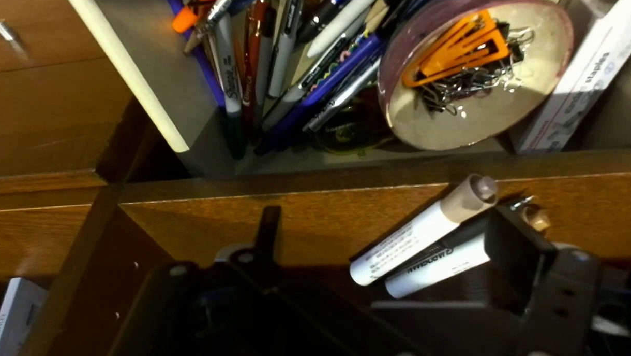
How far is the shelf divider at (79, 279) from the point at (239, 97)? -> 0.160 meters
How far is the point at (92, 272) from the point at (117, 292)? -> 0.025 meters
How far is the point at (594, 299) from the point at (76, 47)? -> 0.380 meters
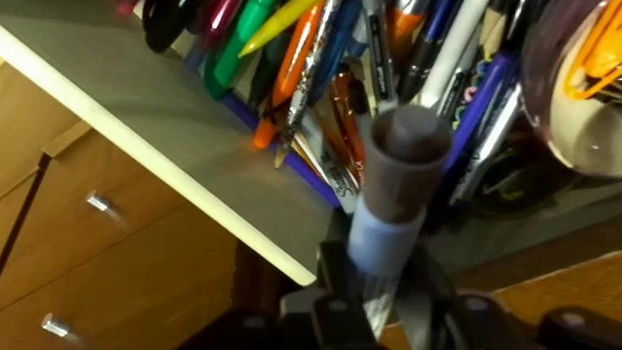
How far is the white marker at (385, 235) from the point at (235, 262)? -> 0.196 meters
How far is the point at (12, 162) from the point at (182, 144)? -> 0.653 meters
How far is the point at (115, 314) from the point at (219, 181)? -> 0.154 meters
